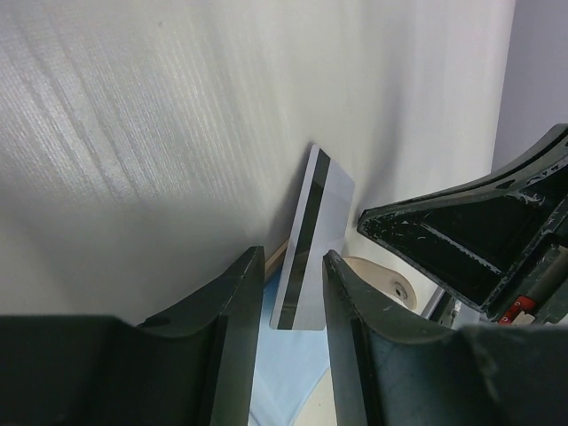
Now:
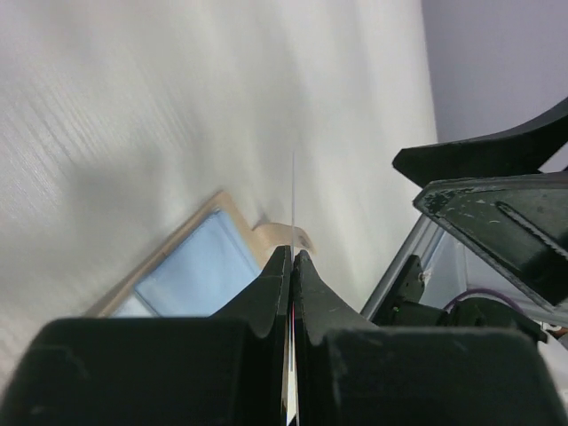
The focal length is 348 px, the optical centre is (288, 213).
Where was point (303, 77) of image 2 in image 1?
[408, 92]
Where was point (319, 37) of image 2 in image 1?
[430, 43]
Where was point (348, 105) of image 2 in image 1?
[437, 126]
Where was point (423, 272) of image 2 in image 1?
[454, 308]
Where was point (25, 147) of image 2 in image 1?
[84, 185]
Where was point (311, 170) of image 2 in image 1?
hidden
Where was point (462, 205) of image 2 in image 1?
moved
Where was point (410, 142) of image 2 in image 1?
[473, 169]
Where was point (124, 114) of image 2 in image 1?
[222, 133]
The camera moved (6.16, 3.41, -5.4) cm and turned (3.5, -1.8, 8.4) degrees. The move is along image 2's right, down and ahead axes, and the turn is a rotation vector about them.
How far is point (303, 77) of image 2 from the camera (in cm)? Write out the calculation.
In image 1: (408, 92)
Lens distortion: small
With the camera's turn undone = (408, 92) rotated by (-3.5, 1.8, -8.4) degrees = (400, 97)
Parallax in x = 400 - 303 = 97 px
Pixels from centre = 400 - 288 = 112 px
Depth = (focal length * move right - pixels from centre * move ahead) / parallax = (348 * 6.16 - 112 * (-5.4)) / 97 = (2143.68 - (-604.8)) / 97 = 2748.48 / 97 = 28.3 cm
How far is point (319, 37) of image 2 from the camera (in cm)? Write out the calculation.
In image 1: (430, 43)
Lens distortion: small
With the camera's turn undone = (430, 43) rotated by (-3.5, 1.8, -8.4) degrees = (414, 48)
Parallax in x = 414 - 319 = 95 px
Pixels from centre = 414 - 288 = 126 px
Depth = (focal length * move right - pixels from centre * move ahead) / parallax = (348 * 6.16 - 126 * (-5.4)) / 95 = (2143.68 - (-680.4)) / 95 = 2824.08 / 95 = 29.7 cm
